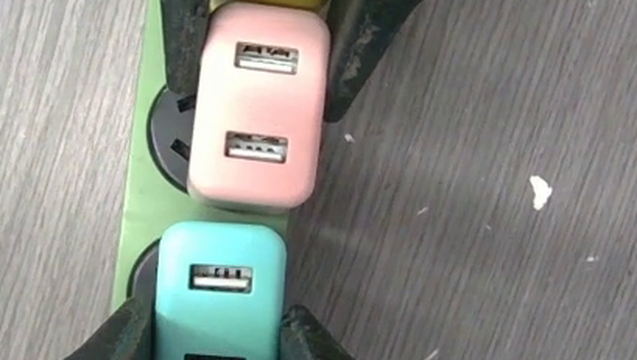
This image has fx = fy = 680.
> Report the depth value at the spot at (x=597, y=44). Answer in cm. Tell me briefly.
Roughly 22.6 centimetres from the viewpoint.
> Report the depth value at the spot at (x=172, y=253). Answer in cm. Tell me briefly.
Roughly 12.9 centimetres from the viewpoint.
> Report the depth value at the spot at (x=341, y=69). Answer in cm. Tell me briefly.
Roughly 13.6 centimetres from the viewpoint.
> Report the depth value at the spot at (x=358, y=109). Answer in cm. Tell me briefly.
Roughly 22.2 centimetres from the viewpoint.
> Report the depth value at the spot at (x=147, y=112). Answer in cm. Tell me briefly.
Roughly 17.3 centimetres from the viewpoint.
